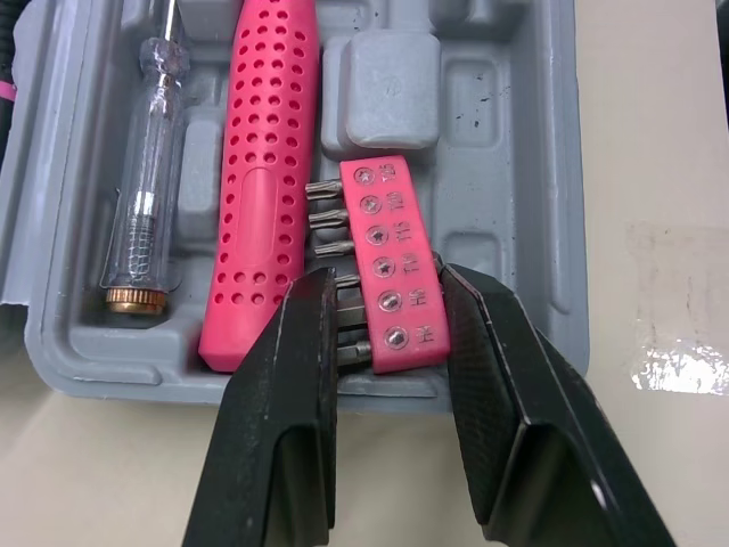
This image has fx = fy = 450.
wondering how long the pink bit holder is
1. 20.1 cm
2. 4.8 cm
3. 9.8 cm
2

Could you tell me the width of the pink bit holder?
1.6 cm

